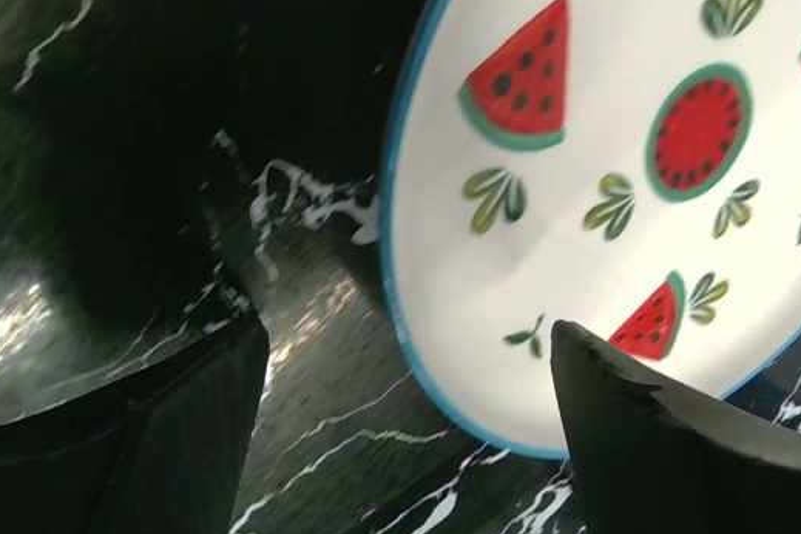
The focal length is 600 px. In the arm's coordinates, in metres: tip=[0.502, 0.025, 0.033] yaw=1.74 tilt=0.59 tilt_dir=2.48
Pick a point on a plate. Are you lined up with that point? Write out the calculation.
Plate: at (644, 150)
Going straight down, the gripper lands at: (406, 326)
Gap right in the picture ~ 0.078 m
Gap up in the picture ~ 0.033 m
Picture right, in the arm's axes = (cos(yaw), sin(yaw)) = (cos(1.74), sin(1.74)) = (-0.168, 0.986)
Picture up, in the arm's axes = (-sin(yaw), cos(yaw)) = (-0.986, -0.168)
Move = gap right * picture right + gap up * picture up = 0.078 * (-0.168, 0.986) + 0.033 * (-0.986, -0.168) = (-0.046, 0.071) m
Goal = tip + move = (0.502, 0.025) + (-0.046, 0.071) = (0.456, 0.096) m
Length of the move = sqrt((-0.046)**2 + 0.071**2) = 0.085 m
Lined up (within 0.02 m)? 0.085 >= 0.02, so no
